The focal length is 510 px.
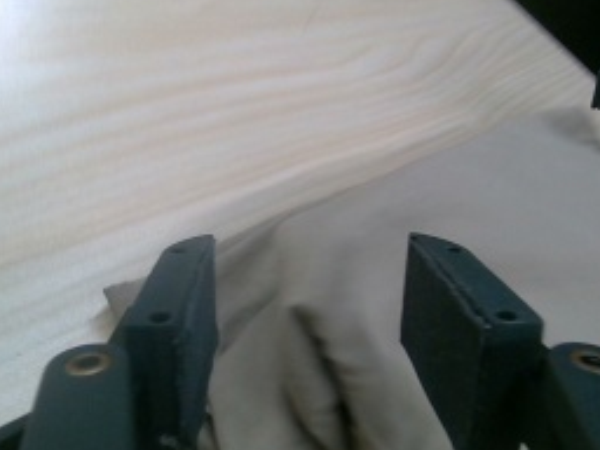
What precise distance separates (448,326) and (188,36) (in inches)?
8.31

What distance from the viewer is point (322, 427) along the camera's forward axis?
156 millimetres

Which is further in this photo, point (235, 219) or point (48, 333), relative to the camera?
point (235, 219)

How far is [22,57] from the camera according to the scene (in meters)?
0.191

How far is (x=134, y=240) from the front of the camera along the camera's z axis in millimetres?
169

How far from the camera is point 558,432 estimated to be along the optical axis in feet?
0.209

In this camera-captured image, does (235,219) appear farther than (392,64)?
No

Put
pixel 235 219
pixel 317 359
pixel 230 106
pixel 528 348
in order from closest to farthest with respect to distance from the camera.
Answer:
pixel 528 348 → pixel 317 359 → pixel 235 219 → pixel 230 106

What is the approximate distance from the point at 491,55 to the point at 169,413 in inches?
16.35

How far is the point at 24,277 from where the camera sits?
0.144m

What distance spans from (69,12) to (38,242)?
119 mm

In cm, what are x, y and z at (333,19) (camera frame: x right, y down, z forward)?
(2.1, -12.9, 32.7)

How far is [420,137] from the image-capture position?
0.967ft

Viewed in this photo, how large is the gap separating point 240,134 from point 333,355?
0.106 metres

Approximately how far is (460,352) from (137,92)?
0.578 ft

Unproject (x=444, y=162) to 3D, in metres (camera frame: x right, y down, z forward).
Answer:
(0.079, -0.034, 0.290)

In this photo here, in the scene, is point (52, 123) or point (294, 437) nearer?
point (294, 437)

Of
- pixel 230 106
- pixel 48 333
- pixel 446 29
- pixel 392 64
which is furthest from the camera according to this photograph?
pixel 446 29

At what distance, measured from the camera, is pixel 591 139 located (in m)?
0.414

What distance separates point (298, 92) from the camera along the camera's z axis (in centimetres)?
26.4

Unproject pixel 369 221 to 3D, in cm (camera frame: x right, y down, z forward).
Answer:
(3.0, -0.1, 22.7)

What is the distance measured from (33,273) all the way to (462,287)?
12.3 cm

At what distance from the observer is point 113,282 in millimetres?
157
